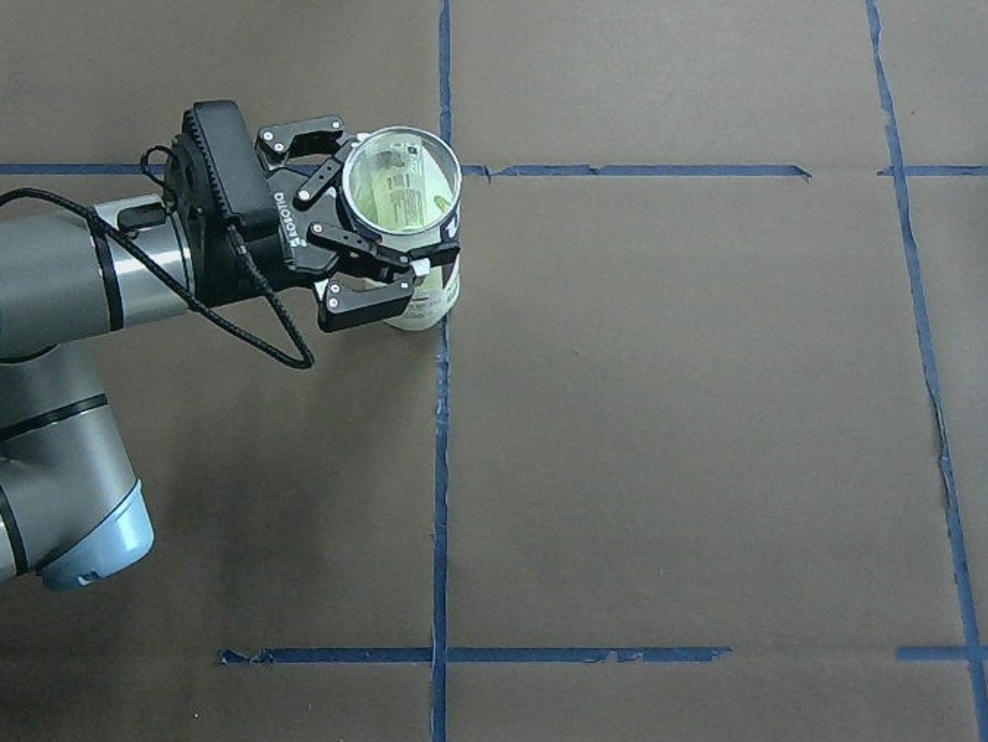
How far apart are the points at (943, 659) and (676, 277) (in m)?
0.349
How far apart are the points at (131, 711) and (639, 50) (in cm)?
68.9
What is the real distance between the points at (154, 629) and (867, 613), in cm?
53.1
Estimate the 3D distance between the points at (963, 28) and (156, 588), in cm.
85.5
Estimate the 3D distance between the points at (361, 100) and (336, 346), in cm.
23.2
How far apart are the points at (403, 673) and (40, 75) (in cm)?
61.3
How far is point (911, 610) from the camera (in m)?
0.768
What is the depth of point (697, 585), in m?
0.778
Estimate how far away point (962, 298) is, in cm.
85.8
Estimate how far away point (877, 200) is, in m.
0.891
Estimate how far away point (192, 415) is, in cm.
82.0
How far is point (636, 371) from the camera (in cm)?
83.4
